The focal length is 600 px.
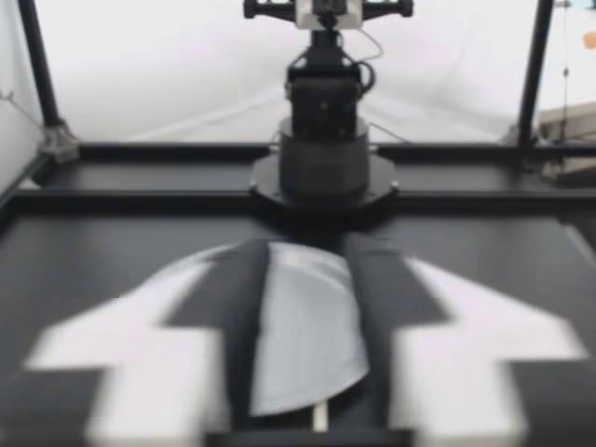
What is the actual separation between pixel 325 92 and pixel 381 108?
384mm

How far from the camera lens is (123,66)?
1018 mm

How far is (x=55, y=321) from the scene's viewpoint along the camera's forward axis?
570 millimetres

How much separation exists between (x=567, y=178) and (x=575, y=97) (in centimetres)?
24.4

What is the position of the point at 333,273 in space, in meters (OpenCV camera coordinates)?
(0.018, 0.056, 0.630)

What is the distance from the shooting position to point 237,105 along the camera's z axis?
3.583 ft

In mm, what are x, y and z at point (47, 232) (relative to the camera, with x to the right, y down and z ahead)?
(-323, 14, 715)

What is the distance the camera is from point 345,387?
1.583 ft

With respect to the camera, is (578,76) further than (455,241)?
Yes

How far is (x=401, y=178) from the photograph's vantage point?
0.825 metres

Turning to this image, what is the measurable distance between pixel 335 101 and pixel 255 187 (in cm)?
16.9

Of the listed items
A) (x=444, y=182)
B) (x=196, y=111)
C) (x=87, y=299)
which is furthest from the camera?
(x=196, y=111)

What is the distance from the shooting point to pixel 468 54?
973mm

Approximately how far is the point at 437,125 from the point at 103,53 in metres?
0.576

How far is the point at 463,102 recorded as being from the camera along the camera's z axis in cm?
100.3

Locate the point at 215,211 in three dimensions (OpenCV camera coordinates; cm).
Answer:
(-12.8, -1.1, 75.2)

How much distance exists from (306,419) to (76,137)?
673mm

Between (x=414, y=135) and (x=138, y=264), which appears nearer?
(x=138, y=264)

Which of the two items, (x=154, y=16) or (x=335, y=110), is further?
(x=154, y=16)

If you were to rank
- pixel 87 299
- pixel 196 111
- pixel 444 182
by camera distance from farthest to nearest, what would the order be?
1. pixel 196 111
2. pixel 444 182
3. pixel 87 299

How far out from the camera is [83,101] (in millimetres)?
1017

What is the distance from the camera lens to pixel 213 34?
1035 mm

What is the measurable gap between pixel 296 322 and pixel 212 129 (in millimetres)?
582
